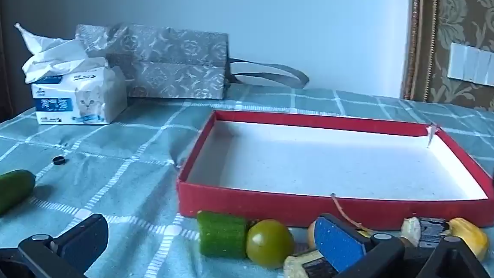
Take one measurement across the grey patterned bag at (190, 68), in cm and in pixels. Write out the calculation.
Physical span ≈ 11.7 cm
Edge pixels: (190, 98), (192, 30)
Apparent span = √((192 - 190)² + (98 - 30)²) = 68 px
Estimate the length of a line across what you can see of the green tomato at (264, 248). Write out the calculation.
Physical span ≈ 3.3 cm
Edge pixels: (253, 262), (284, 225)
Apparent span = √((284 - 253)² + (262 - 225)²) = 48 px
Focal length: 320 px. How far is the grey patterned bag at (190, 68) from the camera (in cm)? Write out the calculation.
Distance from the camera = focal length × physical span / apparent span = 320 × 11.7 / 68 = 55.1 cm
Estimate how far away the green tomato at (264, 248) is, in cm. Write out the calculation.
Distance from the camera = focal length × physical span / apparent span = 320 × 3.3 / 48 = 22.0 cm
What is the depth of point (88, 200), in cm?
28.8
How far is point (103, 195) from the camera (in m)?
0.298
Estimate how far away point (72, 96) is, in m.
0.442
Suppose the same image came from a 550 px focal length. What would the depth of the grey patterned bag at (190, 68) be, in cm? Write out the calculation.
Distance from the camera = focal length × physical span / apparent span = 550 × 11.7 / 68 = 94.6 cm
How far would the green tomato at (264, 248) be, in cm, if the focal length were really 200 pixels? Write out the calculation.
Distance from the camera = focal length × physical span / apparent span = 200 × 3.3 / 48 = 13.8 cm
